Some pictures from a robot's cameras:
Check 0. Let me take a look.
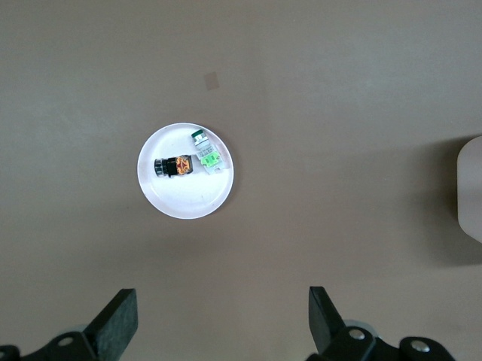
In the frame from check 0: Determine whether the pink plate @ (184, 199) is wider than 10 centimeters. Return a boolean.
true

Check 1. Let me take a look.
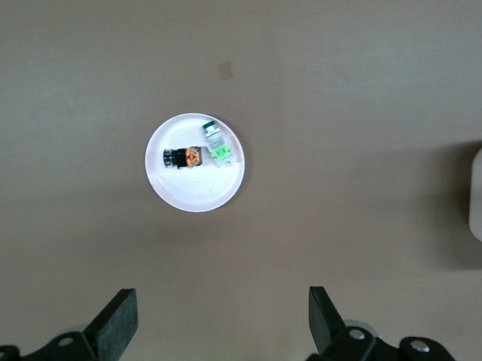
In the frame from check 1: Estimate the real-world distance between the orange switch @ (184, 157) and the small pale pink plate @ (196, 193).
My estimate is 8.0 centimeters.

